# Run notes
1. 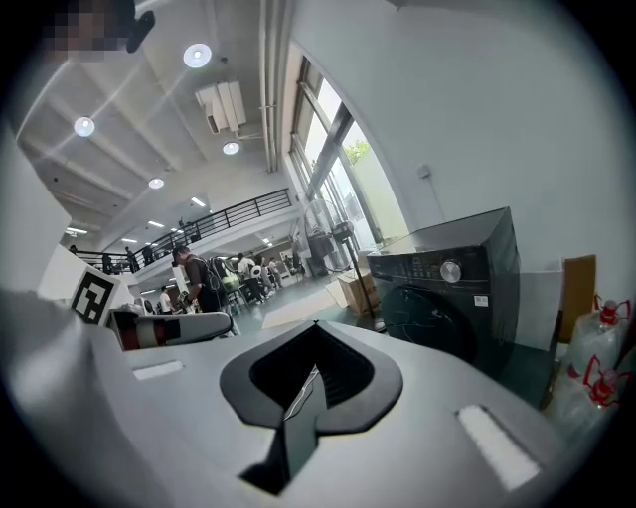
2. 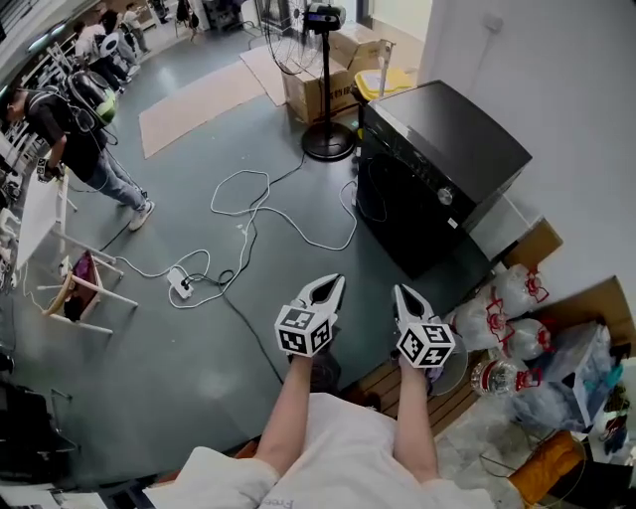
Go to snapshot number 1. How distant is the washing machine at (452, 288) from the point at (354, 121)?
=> 7.5 feet.
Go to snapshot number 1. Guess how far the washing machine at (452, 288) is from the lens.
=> 1.1 feet.
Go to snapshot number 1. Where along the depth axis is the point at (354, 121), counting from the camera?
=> 5.4 feet.
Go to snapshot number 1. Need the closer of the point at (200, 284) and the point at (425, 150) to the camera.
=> The point at (425, 150).
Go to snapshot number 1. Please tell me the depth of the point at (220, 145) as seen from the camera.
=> 12.1 feet.
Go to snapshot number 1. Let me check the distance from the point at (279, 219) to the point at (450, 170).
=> 15.8 feet.
